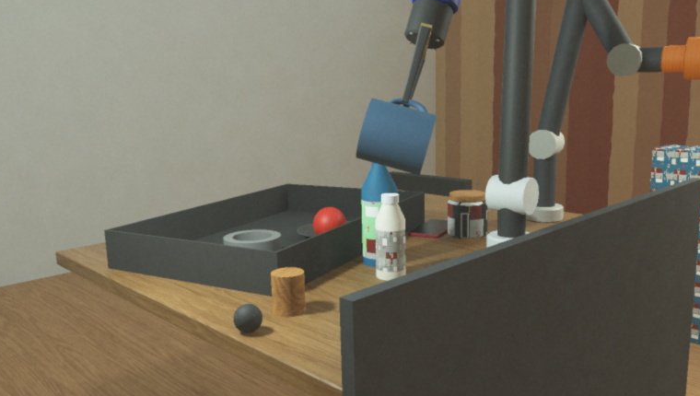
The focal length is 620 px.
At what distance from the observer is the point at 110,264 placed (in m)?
1.18

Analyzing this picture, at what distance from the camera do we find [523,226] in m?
1.19

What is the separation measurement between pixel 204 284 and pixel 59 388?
1390mm

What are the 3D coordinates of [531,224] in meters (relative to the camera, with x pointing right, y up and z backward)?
(0.426, -0.062, -1.458)

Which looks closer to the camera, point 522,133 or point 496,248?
point 496,248

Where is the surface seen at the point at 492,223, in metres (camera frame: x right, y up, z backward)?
(0.339, -0.060, -1.479)

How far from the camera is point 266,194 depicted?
63.00 inches

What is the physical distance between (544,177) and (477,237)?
0.865 feet

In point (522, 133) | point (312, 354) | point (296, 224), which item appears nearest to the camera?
point (312, 354)

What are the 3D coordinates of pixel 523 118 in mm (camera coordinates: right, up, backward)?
(322, 148, -1157)

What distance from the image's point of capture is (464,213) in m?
1.32

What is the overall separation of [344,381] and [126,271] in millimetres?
647

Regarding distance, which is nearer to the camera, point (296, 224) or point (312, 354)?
point (312, 354)

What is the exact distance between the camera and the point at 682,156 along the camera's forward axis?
2283mm

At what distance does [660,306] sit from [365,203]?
650mm

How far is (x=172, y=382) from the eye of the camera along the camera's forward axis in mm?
2143

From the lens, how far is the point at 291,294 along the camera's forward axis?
0.90m

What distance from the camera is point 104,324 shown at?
2.70 metres

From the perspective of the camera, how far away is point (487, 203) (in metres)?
1.20

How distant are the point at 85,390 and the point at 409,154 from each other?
1742 millimetres

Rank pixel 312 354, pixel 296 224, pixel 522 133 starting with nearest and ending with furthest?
1. pixel 312 354
2. pixel 522 133
3. pixel 296 224

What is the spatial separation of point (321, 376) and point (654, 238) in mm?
790
